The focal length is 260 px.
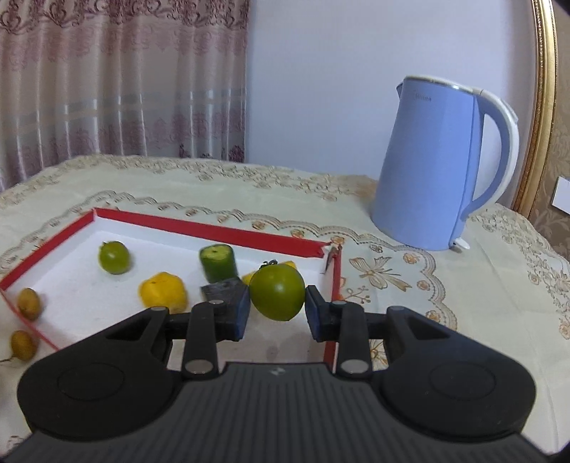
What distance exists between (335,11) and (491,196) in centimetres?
105.1

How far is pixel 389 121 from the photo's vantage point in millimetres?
950

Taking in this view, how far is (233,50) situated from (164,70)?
1.316 feet

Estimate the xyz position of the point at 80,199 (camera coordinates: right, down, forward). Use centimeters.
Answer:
(-37.5, -5.0, 40.4)

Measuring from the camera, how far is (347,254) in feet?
1.025

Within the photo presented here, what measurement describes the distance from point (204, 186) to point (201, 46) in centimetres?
94.3

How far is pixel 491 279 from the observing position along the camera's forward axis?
0.871 feet

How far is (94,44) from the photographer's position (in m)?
0.613

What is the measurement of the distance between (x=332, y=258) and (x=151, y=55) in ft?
3.455

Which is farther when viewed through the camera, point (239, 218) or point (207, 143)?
point (207, 143)

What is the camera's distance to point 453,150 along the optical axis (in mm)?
271

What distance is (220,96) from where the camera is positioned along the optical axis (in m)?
1.181

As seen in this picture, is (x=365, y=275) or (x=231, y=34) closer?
(x=365, y=275)

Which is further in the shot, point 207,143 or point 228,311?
point 207,143

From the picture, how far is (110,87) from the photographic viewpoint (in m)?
0.786

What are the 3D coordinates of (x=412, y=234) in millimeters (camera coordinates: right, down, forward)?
(186, 12, 332)

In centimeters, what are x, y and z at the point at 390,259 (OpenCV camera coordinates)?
(14.1, 4.3, 30.5)

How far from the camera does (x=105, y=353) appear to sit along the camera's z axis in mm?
53

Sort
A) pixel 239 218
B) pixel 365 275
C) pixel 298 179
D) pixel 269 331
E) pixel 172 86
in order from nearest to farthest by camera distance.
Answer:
pixel 269 331 → pixel 365 275 → pixel 239 218 → pixel 298 179 → pixel 172 86

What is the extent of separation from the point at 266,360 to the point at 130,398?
0.155 metres

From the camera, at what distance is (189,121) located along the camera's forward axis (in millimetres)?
1121

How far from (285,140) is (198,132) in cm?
42.1

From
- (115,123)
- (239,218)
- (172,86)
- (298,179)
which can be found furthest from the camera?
(172,86)
